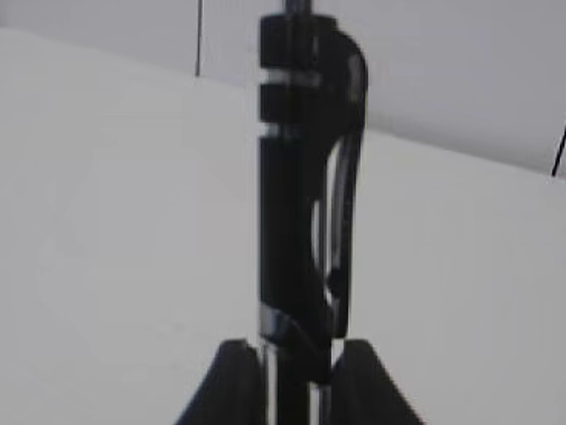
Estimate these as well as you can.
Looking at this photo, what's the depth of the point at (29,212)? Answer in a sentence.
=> In camera coordinates, the point at (29,212) has a depth of 57.9 cm.
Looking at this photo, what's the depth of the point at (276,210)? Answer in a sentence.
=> In camera coordinates, the point at (276,210) has a depth of 10.7 cm.
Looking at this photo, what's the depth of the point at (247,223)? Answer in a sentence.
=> In camera coordinates, the point at (247,223) has a depth of 59.6 cm.
